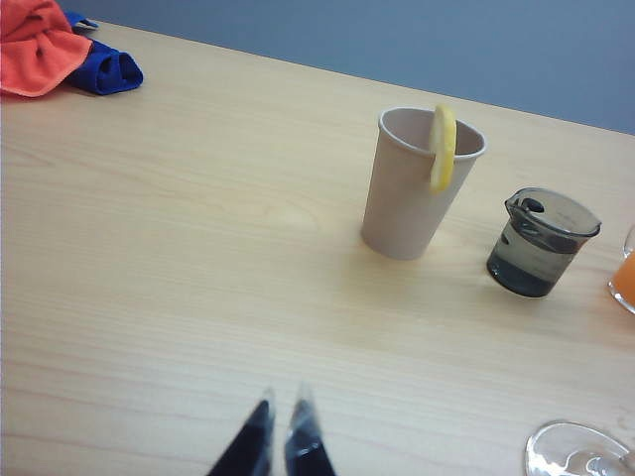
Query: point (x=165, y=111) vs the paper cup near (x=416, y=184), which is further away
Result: point (x=165, y=111)
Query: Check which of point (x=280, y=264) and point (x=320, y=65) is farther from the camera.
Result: point (x=320, y=65)
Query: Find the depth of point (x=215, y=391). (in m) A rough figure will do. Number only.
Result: 0.22
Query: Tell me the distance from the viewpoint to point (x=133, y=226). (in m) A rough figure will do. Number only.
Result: 0.31
